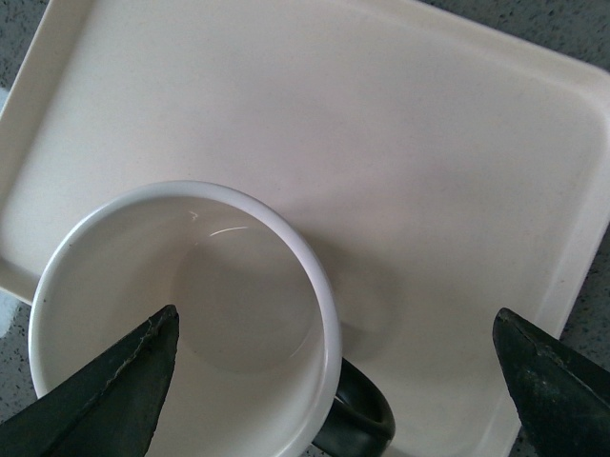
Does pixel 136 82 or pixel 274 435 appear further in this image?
pixel 136 82

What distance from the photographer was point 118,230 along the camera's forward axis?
0.123 metres

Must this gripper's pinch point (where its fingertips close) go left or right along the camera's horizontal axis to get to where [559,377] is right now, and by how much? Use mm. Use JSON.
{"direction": "right", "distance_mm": 44}

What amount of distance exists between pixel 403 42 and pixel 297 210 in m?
0.105

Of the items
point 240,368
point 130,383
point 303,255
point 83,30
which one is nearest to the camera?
point 130,383

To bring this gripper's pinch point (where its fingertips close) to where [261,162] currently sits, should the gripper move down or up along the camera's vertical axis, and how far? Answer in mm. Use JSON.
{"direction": "up", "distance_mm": 60}

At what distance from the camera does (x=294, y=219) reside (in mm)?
197

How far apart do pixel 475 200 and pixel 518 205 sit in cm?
2.1

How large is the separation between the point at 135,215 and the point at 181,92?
0.110m

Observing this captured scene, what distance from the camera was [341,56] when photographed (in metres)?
0.200

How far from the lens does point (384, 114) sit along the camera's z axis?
19.7 centimetres

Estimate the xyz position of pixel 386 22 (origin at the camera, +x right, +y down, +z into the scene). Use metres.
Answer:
(0.043, -0.112, 0.200)

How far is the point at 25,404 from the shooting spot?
20.3 cm

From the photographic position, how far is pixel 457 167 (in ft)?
0.634

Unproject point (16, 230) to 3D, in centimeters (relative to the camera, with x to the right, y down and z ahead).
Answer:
(-15.9, -0.1, 20.7)

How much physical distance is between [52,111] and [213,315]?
145 mm

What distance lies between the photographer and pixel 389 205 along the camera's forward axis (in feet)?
0.638

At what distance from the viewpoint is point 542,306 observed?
7.30 inches

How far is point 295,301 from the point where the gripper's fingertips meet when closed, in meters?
0.094

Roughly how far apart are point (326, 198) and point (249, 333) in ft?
0.261

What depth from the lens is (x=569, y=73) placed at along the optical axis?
185 millimetres

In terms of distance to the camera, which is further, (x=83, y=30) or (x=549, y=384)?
(x=83, y=30)

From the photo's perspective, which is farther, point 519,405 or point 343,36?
point 343,36

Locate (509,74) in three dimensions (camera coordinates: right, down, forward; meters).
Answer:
(0.105, -0.082, 0.194)

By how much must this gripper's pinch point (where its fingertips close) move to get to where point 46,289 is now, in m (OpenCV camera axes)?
(-0.085, -0.005, 0.012)

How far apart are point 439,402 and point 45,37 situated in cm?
28.1

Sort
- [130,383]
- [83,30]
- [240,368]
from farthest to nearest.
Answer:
1. [83,30]
2. [240,368]
3. [130,383]
